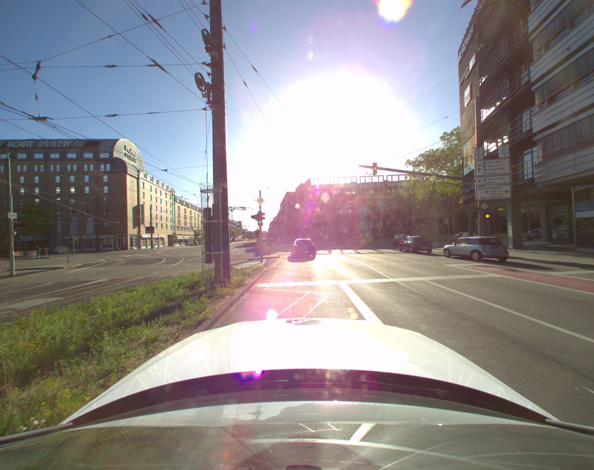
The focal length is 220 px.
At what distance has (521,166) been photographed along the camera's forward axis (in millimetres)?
17541

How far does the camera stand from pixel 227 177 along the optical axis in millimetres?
7166

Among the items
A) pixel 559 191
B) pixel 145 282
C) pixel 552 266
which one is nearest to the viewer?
pixel 145 282

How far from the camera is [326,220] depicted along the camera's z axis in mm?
70540

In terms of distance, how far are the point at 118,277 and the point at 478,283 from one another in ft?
49.6

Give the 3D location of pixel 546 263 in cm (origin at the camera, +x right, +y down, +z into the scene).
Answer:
(1211, 145, 1098)

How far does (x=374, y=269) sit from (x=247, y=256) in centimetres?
1415

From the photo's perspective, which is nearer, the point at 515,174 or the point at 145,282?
the point at 145,282

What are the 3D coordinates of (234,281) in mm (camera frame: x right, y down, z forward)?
(-2212, 1574, 7380)

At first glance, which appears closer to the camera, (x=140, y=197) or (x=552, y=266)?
(x=552, y=266)

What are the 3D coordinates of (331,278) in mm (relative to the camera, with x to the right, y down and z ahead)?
(1102, 1597, 7991)

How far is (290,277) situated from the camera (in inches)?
328

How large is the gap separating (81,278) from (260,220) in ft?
30.7

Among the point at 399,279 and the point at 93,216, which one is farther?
the point at 93,216

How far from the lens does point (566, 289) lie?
5877 mm

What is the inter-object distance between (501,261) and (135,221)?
240ft

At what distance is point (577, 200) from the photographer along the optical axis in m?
14.2

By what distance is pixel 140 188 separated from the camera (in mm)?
62506

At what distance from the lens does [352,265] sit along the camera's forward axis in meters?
11.3

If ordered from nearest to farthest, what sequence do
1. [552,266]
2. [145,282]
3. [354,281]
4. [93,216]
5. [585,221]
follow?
[354,281] → [145,282] → [552,266] → [585,221] → [93,216]

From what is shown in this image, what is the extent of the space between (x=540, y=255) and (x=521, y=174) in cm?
777

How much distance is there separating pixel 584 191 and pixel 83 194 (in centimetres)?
8306

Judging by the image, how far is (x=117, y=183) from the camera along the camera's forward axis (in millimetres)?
55795
